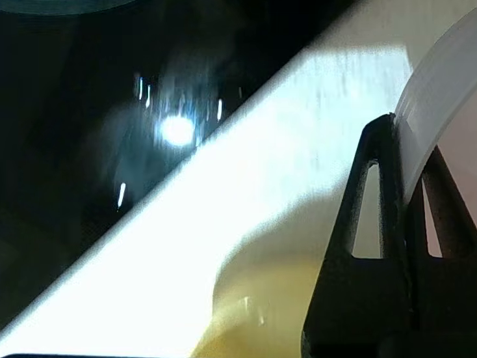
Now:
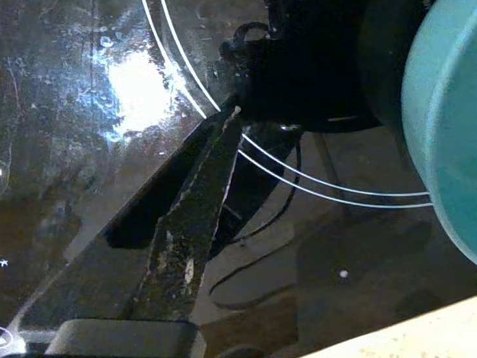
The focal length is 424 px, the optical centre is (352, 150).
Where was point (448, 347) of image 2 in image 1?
[322, 151]
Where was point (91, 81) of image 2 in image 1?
out of view
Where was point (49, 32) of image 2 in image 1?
out of view
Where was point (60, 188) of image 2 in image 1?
out of view
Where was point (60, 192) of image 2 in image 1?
out of view
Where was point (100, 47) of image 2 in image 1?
out of view
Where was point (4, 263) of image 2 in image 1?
out of view
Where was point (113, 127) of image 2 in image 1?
out of view
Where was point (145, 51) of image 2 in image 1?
out of view
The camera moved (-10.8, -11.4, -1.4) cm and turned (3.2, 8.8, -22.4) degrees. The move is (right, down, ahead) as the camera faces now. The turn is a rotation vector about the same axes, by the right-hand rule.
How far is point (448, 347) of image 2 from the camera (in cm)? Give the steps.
In image 1: (322, 151)
Lens distortion: small
Without the rotation = (322, 151) rotated by (-3.2, -8.8, 22.4) degrees = (254, 150)
Shift in y = 150 - 347 = -197 px
Pixels from centre = 150 - 150 = 0 px
Depth = (focal length * move down - pixels from centre * move ahead) / shift = (424 * (-11.4) - 0 * (-1.4)) / (-197) = (-4833.6 - 0) / (-197) = -4833.6 / (-197) = 24.5 cm
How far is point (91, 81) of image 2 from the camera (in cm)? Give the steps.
In image 1: out of view, so can't triangulate
Estimated depth ~ 14.1 cm
